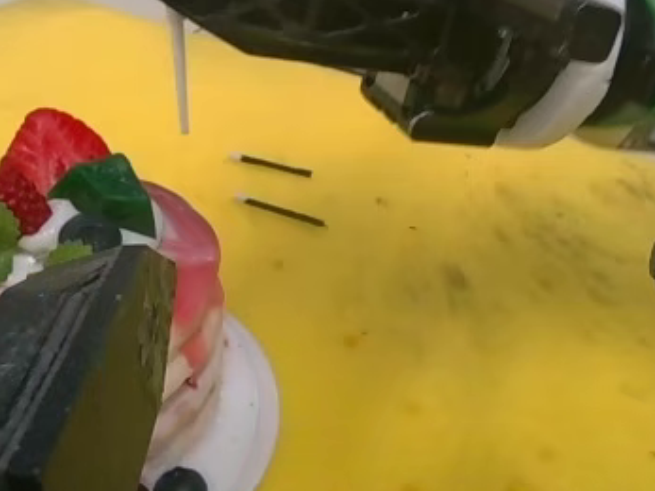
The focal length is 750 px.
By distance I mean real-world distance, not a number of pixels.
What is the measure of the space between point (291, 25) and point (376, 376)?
13.3cm

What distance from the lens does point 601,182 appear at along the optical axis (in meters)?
0.399

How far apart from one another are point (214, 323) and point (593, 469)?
0.132 meters

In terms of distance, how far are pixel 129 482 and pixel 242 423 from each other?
0.147 m

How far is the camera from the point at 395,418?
24.9 centimetres

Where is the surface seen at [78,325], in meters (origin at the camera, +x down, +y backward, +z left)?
(0.008, -0.073, 0.024)

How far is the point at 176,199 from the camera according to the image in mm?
219

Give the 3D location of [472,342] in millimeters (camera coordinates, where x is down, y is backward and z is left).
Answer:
(37, -283, -56)

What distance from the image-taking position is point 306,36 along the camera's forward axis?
0.593 ft

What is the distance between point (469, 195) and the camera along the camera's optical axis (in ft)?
1.212

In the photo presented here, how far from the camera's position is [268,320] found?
0.279 meters

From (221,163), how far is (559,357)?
18.3cm

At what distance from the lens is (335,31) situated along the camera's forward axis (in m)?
0.180

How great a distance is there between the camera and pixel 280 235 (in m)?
0.323

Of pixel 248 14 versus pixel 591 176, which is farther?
pixel 591 176

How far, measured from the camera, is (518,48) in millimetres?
187

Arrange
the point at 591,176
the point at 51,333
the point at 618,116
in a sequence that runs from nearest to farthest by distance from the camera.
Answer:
1. the point at 51,333
2. the point at 618,116
3. the point at 591,176

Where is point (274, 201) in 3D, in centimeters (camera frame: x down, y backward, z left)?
(-2.1, -34.4, 2.4)

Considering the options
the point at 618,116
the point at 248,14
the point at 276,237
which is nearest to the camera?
the point at 248,14

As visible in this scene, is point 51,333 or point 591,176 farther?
point 591,176

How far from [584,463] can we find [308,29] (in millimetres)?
166

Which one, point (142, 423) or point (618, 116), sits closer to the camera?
point (142, 423)

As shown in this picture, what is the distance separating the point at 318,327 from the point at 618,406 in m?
0.112
